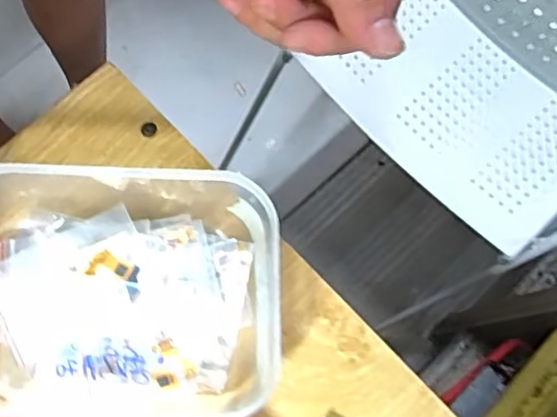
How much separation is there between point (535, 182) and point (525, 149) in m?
0.044

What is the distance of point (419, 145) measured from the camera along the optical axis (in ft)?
2.616

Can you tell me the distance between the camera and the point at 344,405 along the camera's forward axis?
0.354 metres

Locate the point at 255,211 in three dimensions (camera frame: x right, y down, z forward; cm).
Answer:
(-1.5, 0.3, 33.3)

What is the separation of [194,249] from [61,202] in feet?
0.301

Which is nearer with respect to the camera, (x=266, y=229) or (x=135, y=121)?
(x=266, y=229)

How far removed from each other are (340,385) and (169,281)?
123 millimetres

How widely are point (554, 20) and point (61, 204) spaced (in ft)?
1.151

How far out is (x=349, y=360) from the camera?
367 millimetres

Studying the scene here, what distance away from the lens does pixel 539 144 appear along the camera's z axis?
81.8cm

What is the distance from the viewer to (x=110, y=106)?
382mm

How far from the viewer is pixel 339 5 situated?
0.917 feet

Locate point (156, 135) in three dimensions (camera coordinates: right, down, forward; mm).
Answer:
(-83, -48, 383)

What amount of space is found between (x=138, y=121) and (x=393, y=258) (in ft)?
2.982

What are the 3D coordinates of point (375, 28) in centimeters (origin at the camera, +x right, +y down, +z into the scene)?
(3.8, -7.7, 27.9)

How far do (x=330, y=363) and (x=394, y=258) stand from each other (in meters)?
0.880

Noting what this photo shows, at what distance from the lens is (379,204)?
1.237 metres

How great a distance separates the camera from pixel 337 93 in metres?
0.802

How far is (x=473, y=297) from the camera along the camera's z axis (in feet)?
3.711
